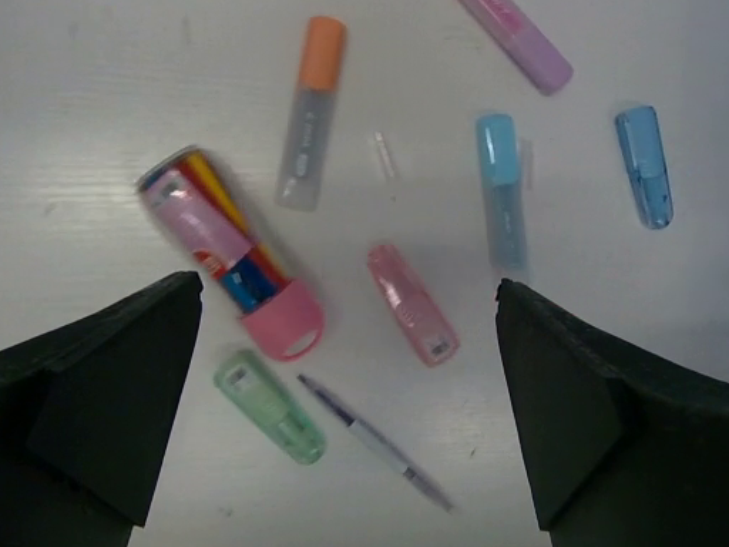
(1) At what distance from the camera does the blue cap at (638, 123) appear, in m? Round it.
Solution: Somewhere near 0.37 meters.
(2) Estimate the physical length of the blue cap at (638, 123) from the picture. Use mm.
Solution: It measures roughly 84 millimeters.
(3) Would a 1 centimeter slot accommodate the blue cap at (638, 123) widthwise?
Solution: no
